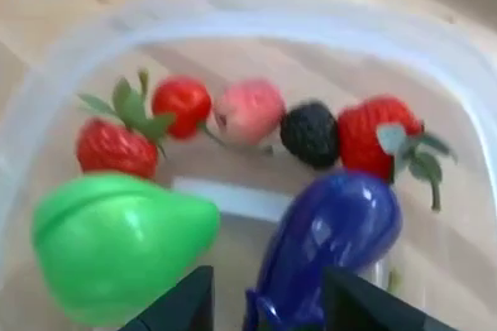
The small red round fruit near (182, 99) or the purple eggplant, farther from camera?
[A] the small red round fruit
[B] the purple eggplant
[A]
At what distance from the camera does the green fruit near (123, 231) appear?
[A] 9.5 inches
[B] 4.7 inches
[B]
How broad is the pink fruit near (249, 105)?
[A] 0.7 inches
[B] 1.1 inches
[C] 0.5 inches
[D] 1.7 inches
[B]
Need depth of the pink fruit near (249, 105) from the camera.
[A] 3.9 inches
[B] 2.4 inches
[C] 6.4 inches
[C]
